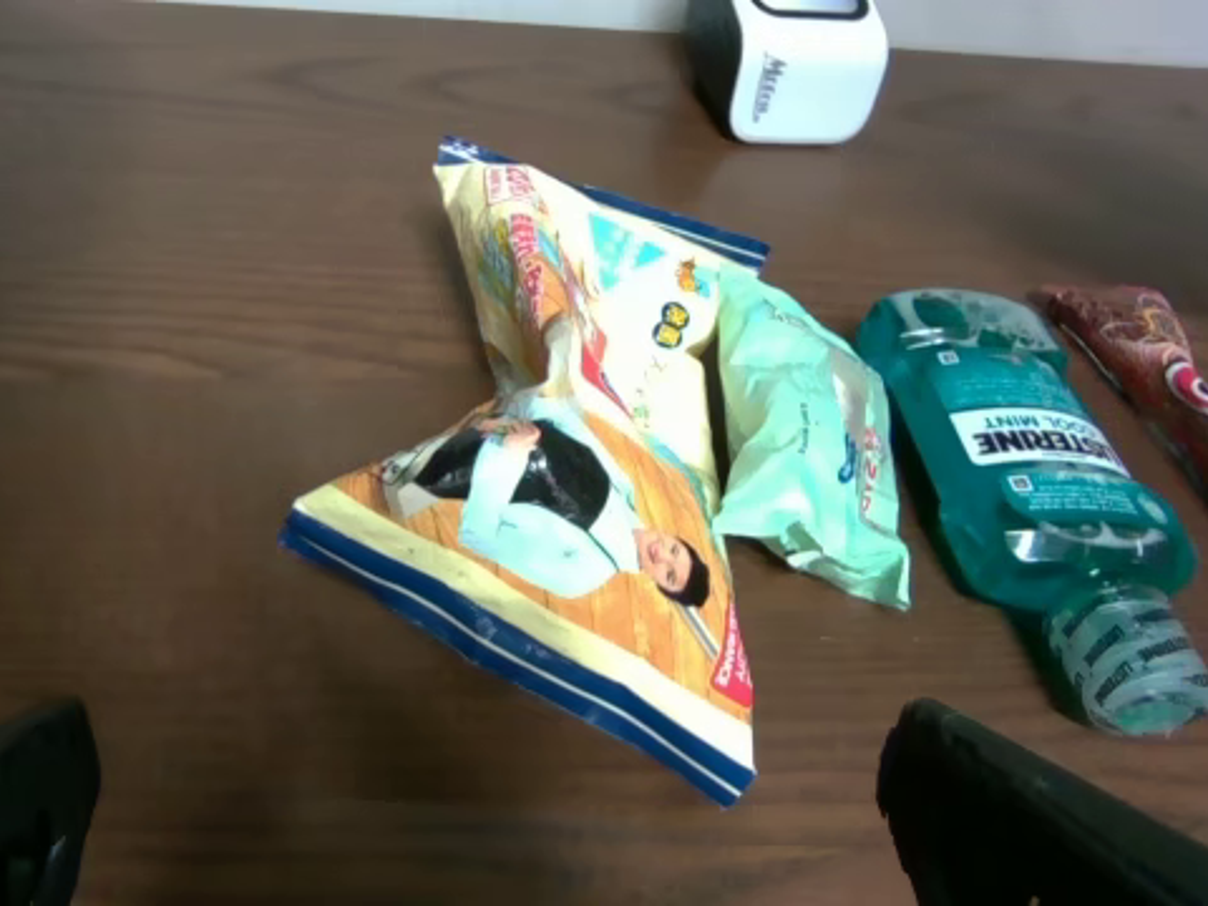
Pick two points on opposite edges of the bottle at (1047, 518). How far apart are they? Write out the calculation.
True span ~ 17.2 cm
Edge pixels: (895, 294), (1185, 721)
Span in pixels = sqrt((1185 - 895)**2 + (721 - 294)**2) = 516 px
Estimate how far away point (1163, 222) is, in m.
0.457
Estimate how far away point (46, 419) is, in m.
0.280
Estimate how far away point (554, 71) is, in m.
0.503
